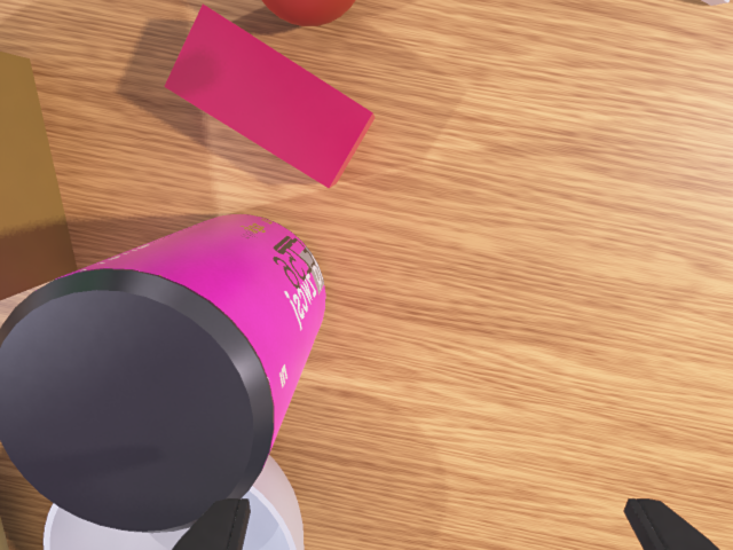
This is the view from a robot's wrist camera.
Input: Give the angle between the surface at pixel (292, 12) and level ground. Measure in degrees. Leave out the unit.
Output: 68
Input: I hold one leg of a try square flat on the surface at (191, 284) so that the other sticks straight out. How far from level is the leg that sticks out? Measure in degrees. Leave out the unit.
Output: 2
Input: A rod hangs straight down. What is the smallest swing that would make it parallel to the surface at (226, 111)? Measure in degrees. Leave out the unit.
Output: 90
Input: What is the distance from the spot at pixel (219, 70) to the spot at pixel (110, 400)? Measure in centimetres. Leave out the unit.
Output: 12.0
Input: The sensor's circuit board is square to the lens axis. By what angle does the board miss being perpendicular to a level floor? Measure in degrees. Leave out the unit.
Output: 75
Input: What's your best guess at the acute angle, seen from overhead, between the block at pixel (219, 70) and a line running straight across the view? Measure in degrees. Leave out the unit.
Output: 31
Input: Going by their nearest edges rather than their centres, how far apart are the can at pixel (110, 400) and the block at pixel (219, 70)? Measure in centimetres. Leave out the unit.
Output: 2.7
